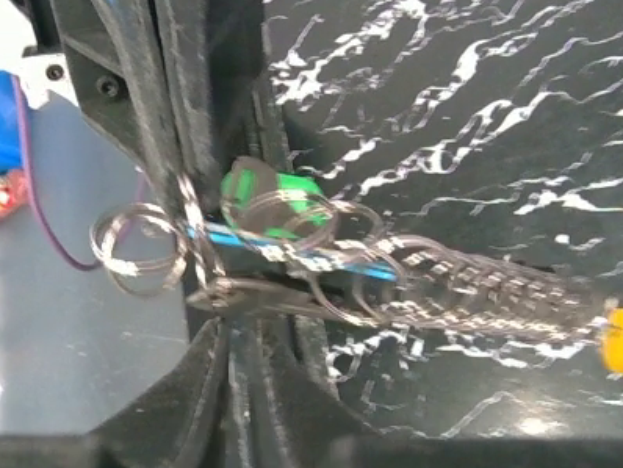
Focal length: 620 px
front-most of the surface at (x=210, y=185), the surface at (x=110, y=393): The surface at (x=210, y=185).
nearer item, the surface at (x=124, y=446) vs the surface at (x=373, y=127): The surface at (x=124, y=446).
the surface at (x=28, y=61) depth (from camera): 18.7 centimeters.
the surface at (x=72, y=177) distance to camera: 78.7 centimeters.
